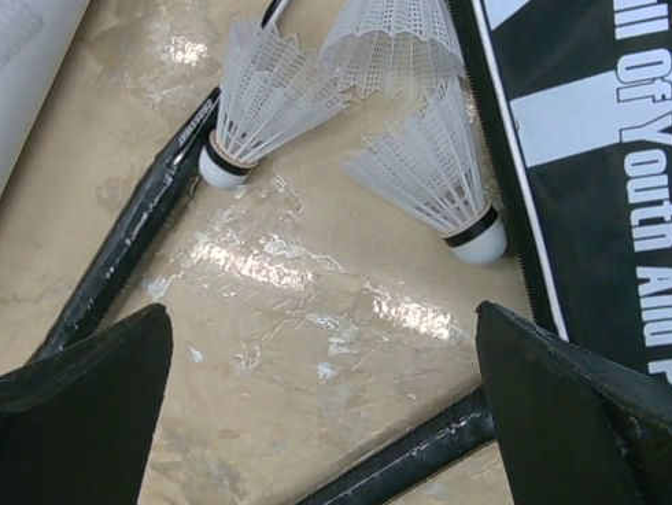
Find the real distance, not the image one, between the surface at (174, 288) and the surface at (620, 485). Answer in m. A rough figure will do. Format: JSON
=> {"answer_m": 0.26}
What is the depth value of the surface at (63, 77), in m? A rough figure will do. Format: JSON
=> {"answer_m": 0.31}
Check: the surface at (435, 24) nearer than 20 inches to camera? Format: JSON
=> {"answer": true}
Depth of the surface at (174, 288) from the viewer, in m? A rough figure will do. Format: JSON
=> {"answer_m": 0.31}
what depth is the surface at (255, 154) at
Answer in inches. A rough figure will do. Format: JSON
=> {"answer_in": 10}
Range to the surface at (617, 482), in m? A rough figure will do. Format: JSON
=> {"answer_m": 0.08}
